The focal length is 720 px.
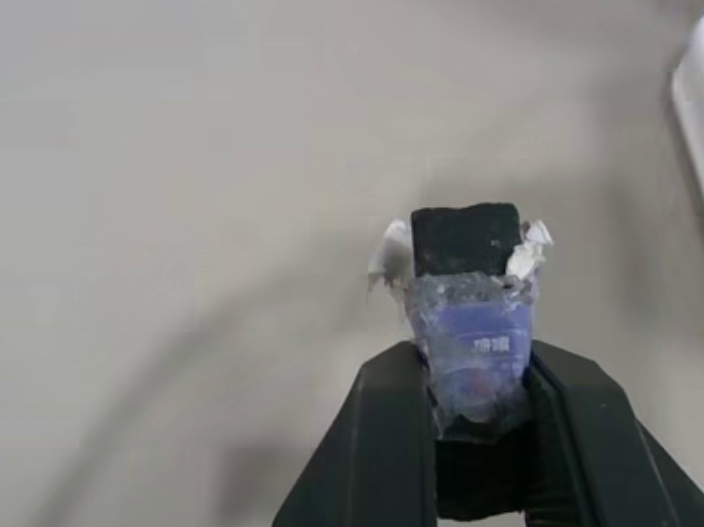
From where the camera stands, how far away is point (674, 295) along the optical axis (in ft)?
0.505

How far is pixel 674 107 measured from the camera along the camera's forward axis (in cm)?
18.1

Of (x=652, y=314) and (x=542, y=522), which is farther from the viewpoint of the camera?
(x=652, y=314)

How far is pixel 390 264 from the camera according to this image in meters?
0.096

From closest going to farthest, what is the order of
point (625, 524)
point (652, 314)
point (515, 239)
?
point (625, 524)
point (515, 239)
point (652, 314)

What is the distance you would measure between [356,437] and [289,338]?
91 mm

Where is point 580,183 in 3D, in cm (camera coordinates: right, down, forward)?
(5.7, -2.0, 17.4)

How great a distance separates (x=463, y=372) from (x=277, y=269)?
3.68 inches

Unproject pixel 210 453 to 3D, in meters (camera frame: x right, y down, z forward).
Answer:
(-0.029, 0.040, 0.151)

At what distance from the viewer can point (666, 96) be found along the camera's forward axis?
0.183m

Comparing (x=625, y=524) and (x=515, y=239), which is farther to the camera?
(x=515, y=239)

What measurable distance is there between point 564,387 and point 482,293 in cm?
1.6

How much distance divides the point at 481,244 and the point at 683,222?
3.74 inches

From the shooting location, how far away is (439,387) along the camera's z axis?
0.084 metres

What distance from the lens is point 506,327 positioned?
3.31 inches

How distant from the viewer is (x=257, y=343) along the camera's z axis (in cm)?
16.1

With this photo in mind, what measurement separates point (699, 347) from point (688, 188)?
4.4 centimetres

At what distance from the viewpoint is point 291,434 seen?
15.1 cm

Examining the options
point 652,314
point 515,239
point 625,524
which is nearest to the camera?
point 625,524

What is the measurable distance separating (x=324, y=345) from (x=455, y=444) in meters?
0.078

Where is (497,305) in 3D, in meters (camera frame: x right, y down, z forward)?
(0.018, 0.005, 0.085)

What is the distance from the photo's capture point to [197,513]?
0.473ft
